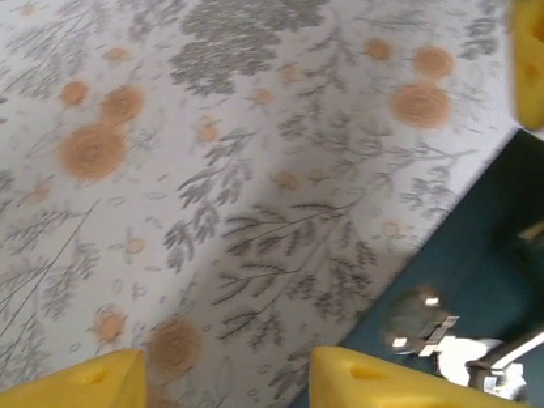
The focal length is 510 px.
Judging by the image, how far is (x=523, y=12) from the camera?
0.151 metres

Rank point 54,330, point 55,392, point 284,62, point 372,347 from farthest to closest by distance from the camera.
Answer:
point 284,62, point 54,330, point 372,347, point 55,392

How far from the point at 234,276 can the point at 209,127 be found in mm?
107

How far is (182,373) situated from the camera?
26.2 centimetres

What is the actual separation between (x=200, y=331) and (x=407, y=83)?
0.217 m

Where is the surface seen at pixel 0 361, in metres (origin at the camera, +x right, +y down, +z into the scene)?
(-0.146, 0.085, 0.262)

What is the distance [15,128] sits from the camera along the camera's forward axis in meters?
0.337

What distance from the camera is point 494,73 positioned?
36.2 cm

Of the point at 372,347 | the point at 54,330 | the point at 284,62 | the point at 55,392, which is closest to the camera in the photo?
the point at 55,392

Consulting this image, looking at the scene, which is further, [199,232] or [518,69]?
[199,232]

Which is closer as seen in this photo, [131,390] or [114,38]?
[131,390]

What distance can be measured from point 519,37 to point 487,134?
0.196m

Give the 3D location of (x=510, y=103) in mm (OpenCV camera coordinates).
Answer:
(156, -66, 349)

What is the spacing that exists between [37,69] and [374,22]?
0.256m

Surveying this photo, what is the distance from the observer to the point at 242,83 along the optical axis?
35.8cm

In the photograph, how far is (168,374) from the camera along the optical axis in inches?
10.31

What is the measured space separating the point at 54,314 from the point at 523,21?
0.843 feet

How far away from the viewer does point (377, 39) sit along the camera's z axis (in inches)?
14.86

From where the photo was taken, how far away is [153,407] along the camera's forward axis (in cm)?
25.4

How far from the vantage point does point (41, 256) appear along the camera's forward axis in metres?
0.292

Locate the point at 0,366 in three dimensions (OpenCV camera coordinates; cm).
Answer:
(-14.5, 8.7, 26.1)

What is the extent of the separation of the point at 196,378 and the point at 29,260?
12.2 centimetres

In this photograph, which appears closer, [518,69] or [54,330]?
[518,69]
